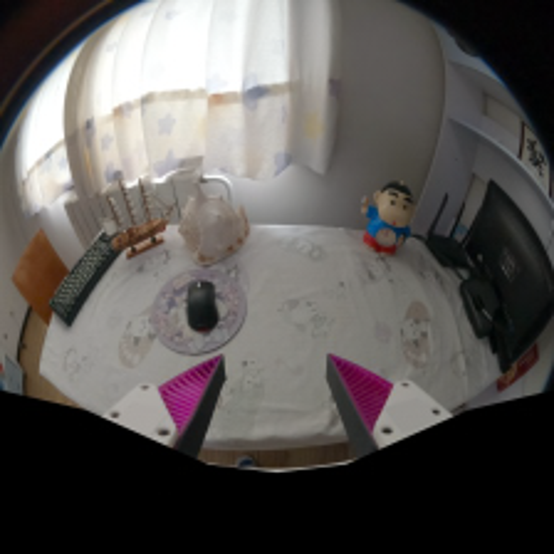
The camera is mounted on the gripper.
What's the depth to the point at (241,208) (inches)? Somewhere near 25.3 inches.
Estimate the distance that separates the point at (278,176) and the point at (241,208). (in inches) 10.8 inches or so.
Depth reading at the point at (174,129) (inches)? 22.7 inches from the camera.
